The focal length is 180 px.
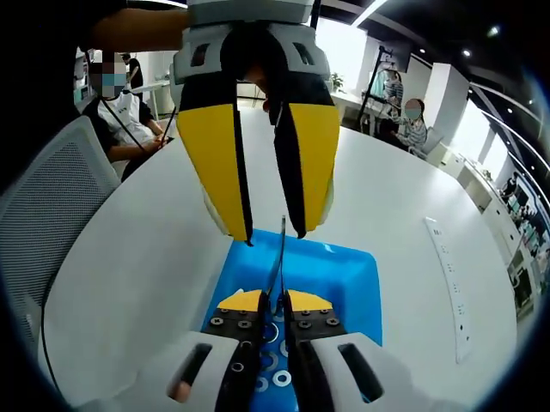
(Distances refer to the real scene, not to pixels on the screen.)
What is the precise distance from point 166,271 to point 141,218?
9.3cm

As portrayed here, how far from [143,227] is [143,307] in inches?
4.07

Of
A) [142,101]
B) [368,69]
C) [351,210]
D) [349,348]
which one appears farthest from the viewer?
[368,69]

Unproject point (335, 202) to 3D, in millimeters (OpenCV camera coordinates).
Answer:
(92, -11, 271)

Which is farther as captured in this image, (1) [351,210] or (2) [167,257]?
(1) [351,210]

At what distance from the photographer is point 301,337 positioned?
0.06m

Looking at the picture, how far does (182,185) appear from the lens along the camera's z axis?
249 millimetres

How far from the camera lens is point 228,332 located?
62 mm

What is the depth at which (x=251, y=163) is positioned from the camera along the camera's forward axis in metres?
0.32

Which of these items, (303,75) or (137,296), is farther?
(137,296)

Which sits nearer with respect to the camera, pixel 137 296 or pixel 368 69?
pixel 137 296

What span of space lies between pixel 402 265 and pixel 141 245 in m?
0.34

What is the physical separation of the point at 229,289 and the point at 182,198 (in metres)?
0.16

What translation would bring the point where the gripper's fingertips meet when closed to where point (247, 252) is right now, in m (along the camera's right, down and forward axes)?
(-0.028, -0.025, 0.027)

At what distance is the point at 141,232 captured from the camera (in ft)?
0.58

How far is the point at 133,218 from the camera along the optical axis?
190mm

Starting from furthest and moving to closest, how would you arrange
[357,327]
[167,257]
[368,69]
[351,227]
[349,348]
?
[368,69] > [351,227] > [167,257] > [357,327] > [349,348]

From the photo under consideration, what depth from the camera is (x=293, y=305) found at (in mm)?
86

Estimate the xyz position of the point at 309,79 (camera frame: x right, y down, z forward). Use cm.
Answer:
(1.4, -5.5, 6.1)

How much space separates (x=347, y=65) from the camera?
8.336ft

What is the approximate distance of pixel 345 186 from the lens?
0.31 meters

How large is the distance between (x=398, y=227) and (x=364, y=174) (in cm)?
15.1

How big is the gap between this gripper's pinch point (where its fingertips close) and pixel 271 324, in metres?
0.04

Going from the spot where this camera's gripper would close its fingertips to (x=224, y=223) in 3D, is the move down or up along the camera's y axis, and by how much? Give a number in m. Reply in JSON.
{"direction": "up", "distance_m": 0.057}

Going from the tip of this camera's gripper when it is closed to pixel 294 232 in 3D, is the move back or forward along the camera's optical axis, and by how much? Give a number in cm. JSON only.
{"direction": "forward", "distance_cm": 9.2}

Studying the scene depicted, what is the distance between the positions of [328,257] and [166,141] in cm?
87.8

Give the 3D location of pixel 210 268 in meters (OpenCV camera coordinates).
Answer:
(-0.066, 0.059, 0.168)
